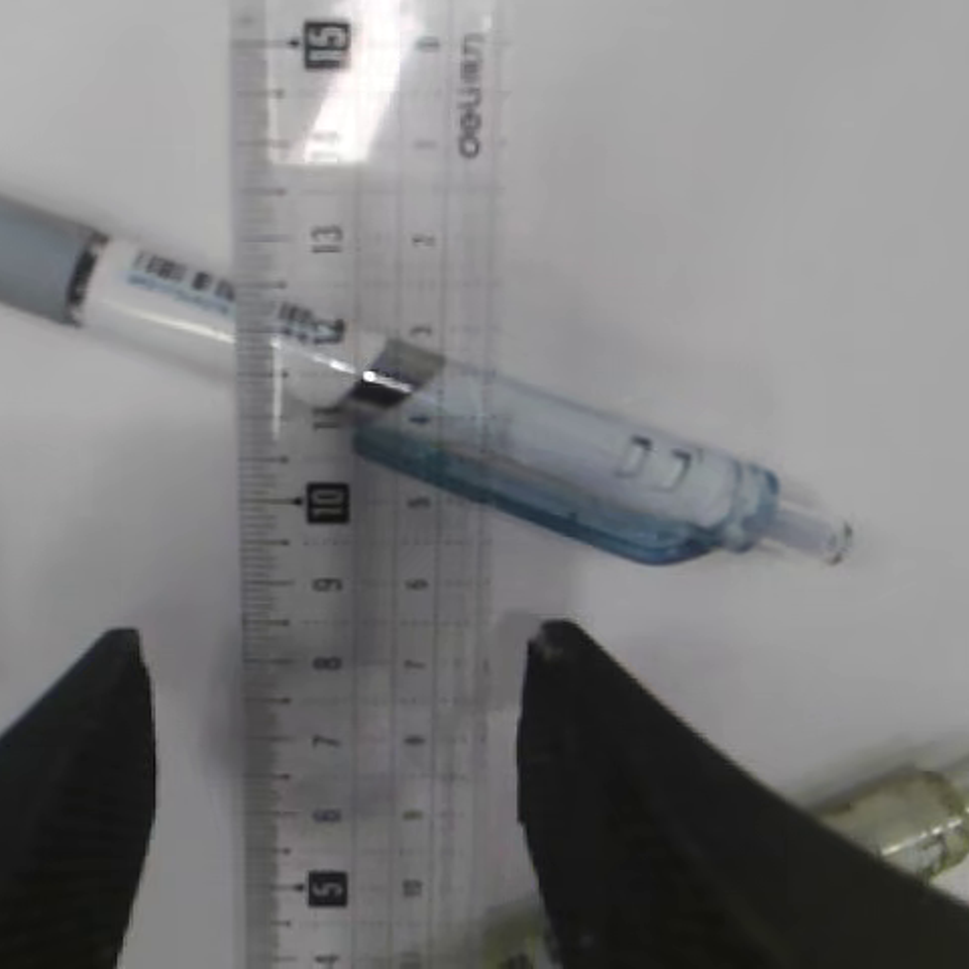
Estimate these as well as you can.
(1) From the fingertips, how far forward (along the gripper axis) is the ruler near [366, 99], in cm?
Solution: 1.7 cm
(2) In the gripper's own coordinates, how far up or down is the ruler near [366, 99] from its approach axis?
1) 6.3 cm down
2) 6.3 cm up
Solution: 2)
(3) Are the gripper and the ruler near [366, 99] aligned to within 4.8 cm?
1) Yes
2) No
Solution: 2)
